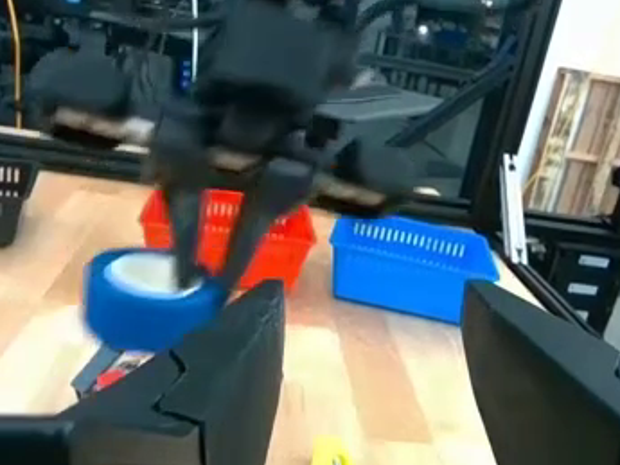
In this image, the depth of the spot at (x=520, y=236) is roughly 0.740 metres.
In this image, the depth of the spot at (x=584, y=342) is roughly 0.078 metres.
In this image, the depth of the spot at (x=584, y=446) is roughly 0.066 metres.
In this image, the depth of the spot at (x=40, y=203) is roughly 0.629 metres.
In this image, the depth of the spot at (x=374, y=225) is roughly 0.625 metres.
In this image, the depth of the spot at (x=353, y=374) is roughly 0.438 metres.
